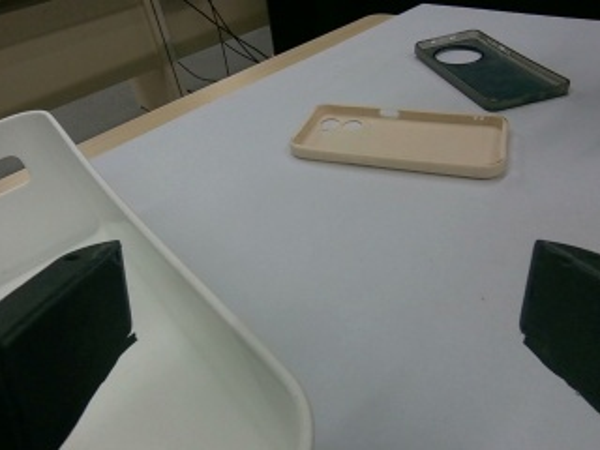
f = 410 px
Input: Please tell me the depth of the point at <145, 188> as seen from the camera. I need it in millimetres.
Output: 343 millimetres
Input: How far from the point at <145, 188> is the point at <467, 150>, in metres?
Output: 0.267 metres
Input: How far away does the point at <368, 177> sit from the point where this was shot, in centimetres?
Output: 31.7 centimetres
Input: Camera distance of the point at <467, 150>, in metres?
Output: 0.326 metres
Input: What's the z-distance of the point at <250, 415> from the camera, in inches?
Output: 7.3 inches
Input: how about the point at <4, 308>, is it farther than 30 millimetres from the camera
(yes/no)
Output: yes
